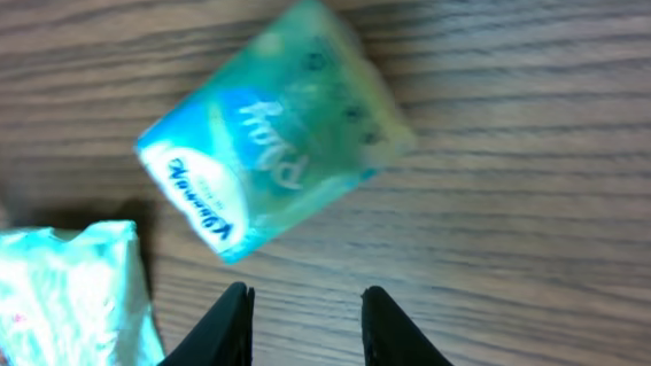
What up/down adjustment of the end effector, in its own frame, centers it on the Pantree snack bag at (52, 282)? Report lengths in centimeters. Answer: 2.5 cm down
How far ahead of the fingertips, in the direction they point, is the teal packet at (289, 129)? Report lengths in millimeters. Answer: 25 mm
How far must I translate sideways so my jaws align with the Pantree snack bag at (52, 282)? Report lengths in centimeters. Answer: 9.8 cm left
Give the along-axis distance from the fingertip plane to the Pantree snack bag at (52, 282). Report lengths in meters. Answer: 0.034 m
